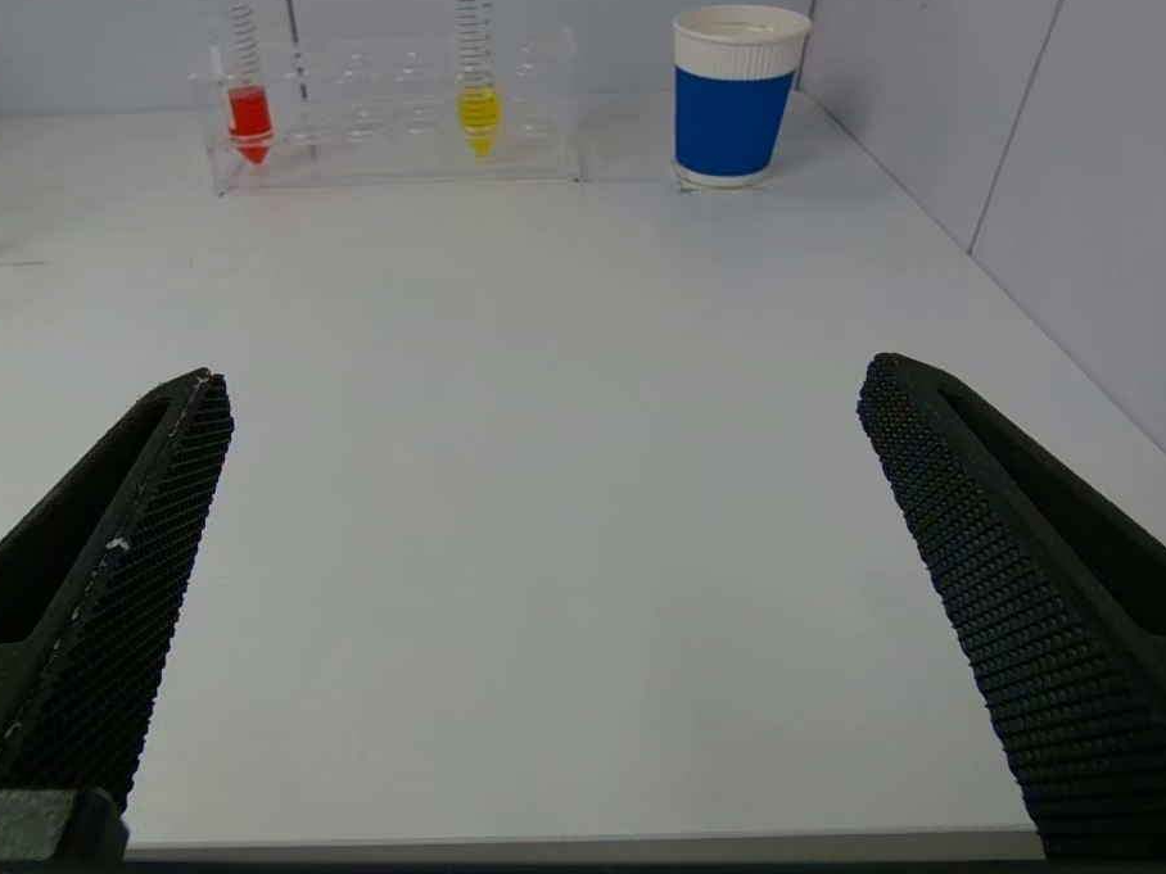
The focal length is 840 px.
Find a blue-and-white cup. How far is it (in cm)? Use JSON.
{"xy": [740, 41], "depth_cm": 45.4}
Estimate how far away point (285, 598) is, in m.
0.276
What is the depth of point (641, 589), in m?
0.273
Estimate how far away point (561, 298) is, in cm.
42.0
